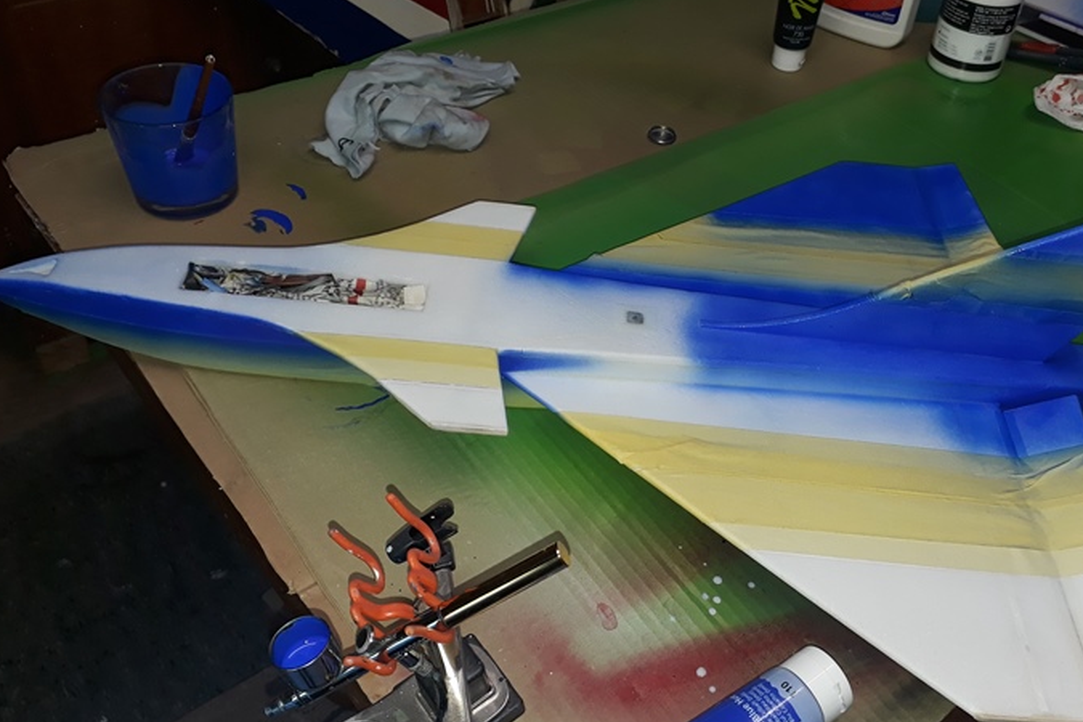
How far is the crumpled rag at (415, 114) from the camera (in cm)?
80.4
